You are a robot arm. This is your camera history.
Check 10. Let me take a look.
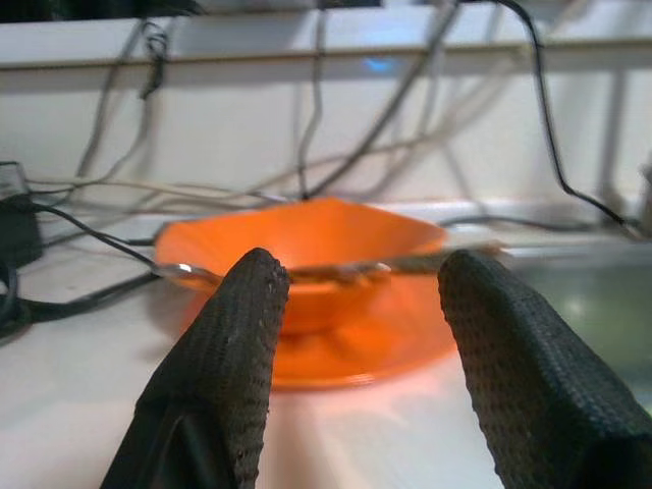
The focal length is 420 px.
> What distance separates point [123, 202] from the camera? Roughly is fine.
481mm
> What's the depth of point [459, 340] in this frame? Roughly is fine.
93mm
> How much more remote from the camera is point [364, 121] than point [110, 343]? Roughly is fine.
179mm
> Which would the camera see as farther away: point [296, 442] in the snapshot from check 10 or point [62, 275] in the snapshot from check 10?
Point [62, 275] in the snapshot from check 10
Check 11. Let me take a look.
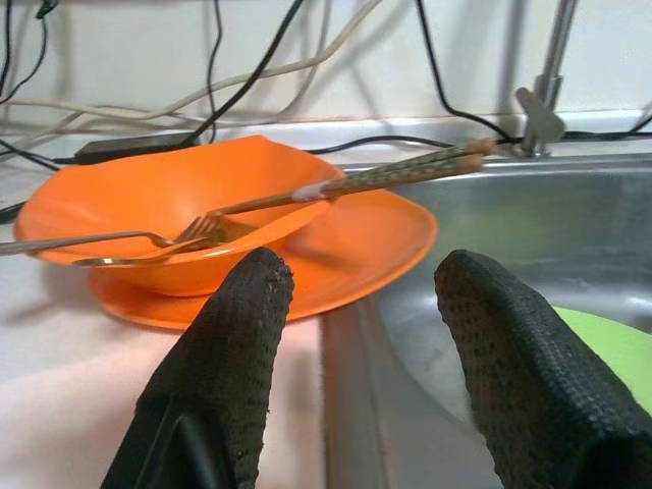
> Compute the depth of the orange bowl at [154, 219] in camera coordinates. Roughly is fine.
303mm
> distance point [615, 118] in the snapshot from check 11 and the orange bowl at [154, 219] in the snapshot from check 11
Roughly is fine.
571mm
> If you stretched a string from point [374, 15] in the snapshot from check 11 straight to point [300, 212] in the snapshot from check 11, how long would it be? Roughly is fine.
358mm
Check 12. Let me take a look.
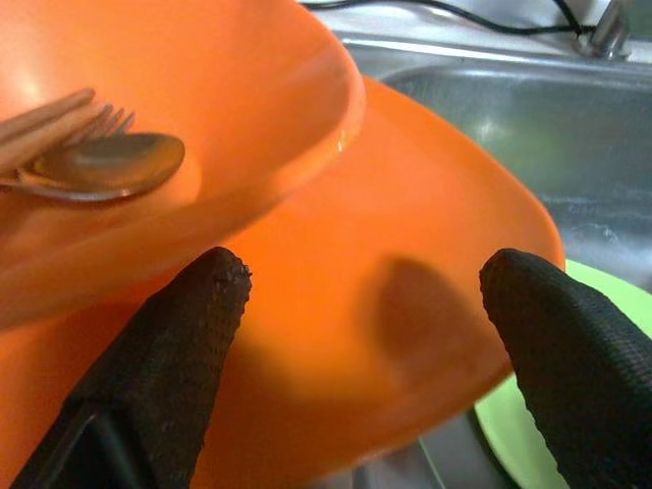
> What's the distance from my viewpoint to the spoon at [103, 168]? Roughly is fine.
142mm
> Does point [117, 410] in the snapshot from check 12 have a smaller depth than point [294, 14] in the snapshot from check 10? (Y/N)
Y
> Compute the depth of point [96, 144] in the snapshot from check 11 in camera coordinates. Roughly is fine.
490mm
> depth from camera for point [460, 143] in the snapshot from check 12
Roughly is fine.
173mm
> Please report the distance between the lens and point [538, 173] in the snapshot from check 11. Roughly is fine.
469mm
